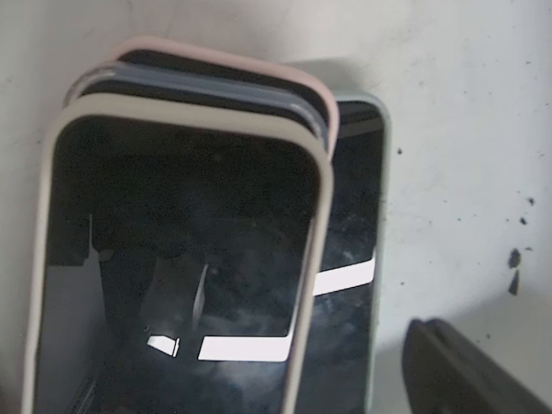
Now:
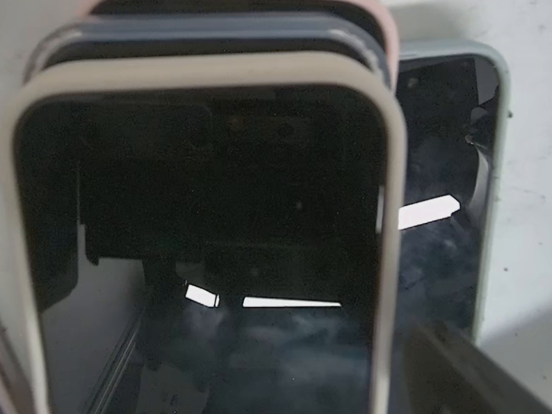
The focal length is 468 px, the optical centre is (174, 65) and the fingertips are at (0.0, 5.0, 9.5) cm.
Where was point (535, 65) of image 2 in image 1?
[418, 113]
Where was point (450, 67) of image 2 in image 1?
[348, 110]
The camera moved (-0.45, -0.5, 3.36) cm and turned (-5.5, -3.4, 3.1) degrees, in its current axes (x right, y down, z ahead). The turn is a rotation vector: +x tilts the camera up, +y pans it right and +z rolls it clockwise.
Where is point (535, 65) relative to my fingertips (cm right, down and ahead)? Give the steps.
Same point in image 1: (418, 113)
Lens distortion: small
Corrected for the turn = (418, 113) rotated by (5.5, 3.4, -3.1) degrees = (455, 54)
Shift in x = 455 - 535 = -80 px
Pixels from centre = 455 - 174 = 281 px
Depth = (focal length × move right - pixels from centre × move ahead) / shift = (468 × (-0.45) - 281 × 3.36) / (-80) = (-210.6 - 944.16) / (-80) = -1154.76 / (-80) = 14.4 cm
Right of the camera = (x - centre x) × depth / focal length = (535 - 174) × 14.4 / 468 = 11.1 cm
Down from the camera = (y - centre y) × depth / focal length = (65 - 65) × 14.4 / 468 = 0.0 cm
Offset = (right, down, depth) - fingertips = (11.1, 0.0, 14.4) - (0.0, 5.0, 9.5) = (11.1, -5.0, 4.9) cm
Would the fingertips close on that exact spot? no
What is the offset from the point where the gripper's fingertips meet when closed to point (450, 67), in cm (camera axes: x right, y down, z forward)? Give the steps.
Same point in image 1: (348, 110)
Lens distortion: small
Corrected for the turn = (348, 110) rotated by (5.5, 3.4, -3.1) degrees = (381, 55)
Shift in x = 381 - 450 = -69 px
Pixels from centre = 381 - 174 = 207 px
Depth = (focal length × move right - pixels from centre × move ahead) / shift = (468 × (-0.45) - 207 × 3.36) / (-69) = (-210.6 - 695.52) / (-69) = -906.12 / (-69) = 13.1 cm
Right of the camera = (x - centre x) × depth / focal length = (450 - 174) × 13.1 / 468 = 7.7 cm
Down from the camera = (y - centre y) × depth / focal length = (67 - 65) × 13.1 / 468 = 0.1 cm
Offset = (right, down, depth) - fingertips = (7.7, 0.1, 13.1) - (0.0, 5.0, 9.5) = (7.7, -4.9, 3.6) cm
Would the fingertips close on that exact spot? no
